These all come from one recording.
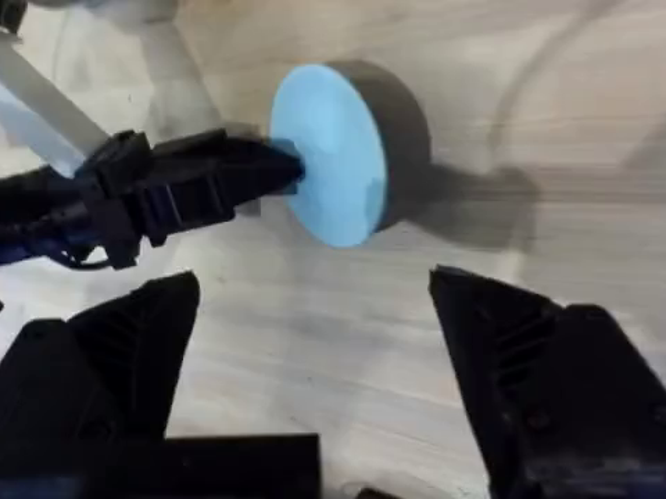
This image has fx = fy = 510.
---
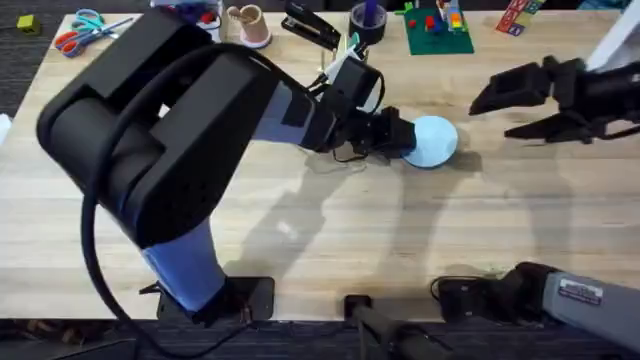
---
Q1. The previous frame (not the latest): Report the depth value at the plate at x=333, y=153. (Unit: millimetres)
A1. 304 millimeters

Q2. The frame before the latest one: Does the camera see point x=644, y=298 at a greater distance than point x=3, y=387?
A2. Yes

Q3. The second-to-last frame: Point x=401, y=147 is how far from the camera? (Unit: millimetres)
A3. 314 millimeters

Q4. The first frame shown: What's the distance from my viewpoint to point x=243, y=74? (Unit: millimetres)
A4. 354 millimeters

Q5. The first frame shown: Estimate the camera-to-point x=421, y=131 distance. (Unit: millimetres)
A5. 305 millimeters

